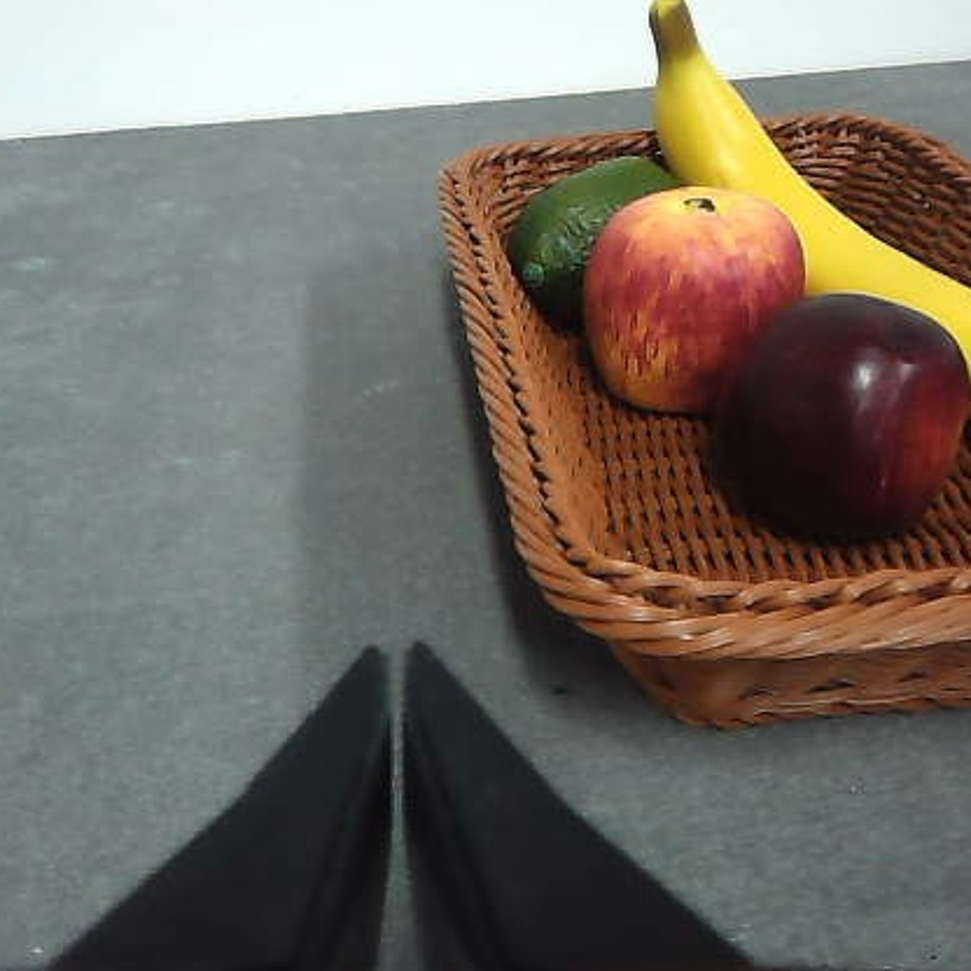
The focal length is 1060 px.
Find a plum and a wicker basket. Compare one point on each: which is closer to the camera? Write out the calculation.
Plum: pixel (841, 414), depth: about 26.5 cm
Wicker basket: pixel (568, 538), depth: about 22.4 cm
Compare the depths: 22.4 < 26.5
Closer to the camera: wicker basket
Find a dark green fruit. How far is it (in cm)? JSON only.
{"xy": [573, 225], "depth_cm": 38.3}
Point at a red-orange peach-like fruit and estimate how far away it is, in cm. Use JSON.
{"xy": [689, 295], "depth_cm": 31.8}
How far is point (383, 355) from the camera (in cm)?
42.6
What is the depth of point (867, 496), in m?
0.273
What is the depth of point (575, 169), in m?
0.437
